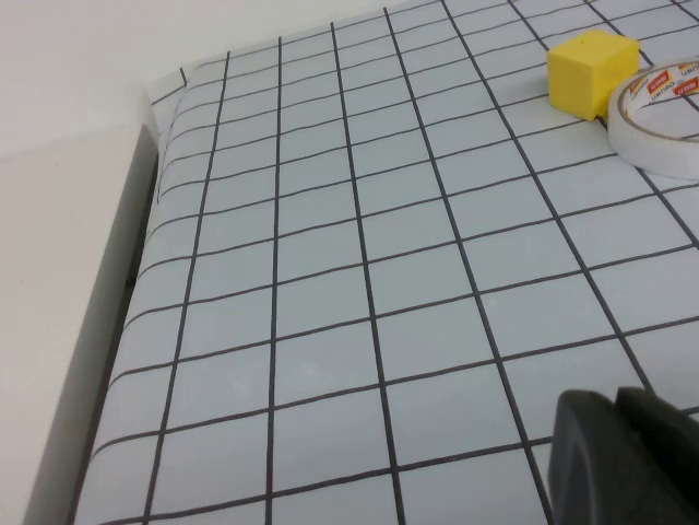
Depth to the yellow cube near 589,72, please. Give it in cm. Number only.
36.4
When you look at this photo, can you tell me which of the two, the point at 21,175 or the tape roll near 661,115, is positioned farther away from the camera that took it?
point at 21,175
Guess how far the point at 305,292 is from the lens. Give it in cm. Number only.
32.9
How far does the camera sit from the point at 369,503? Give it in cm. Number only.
23.6
